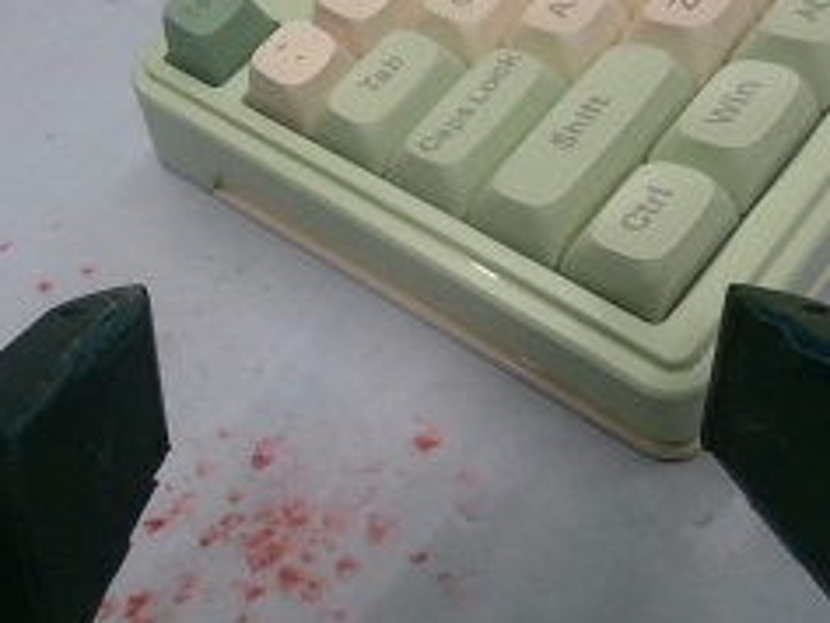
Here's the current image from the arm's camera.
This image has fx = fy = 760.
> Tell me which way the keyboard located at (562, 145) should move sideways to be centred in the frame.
left
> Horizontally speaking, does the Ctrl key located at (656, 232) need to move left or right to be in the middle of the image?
left
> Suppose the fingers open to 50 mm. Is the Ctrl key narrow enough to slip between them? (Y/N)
Y
